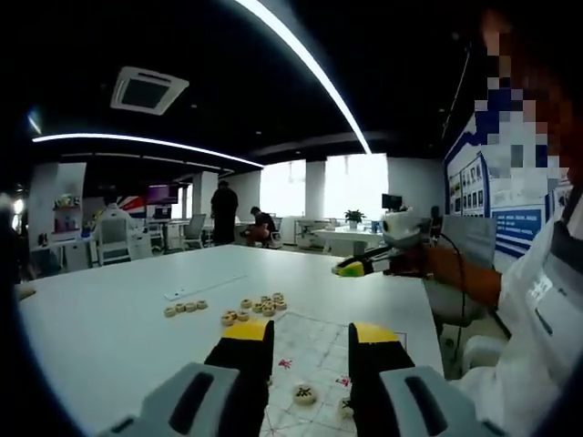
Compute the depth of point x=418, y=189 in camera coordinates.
I'd say 155.8 in.
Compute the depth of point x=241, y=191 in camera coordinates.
I'd say 240.6 in.
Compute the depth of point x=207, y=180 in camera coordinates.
I'd say 227.4 in.
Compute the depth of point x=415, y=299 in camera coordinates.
I'd say 16.7 in.
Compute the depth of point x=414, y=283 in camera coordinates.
I'd say 21.4 in.
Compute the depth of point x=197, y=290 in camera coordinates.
I'd say 18.2 in.
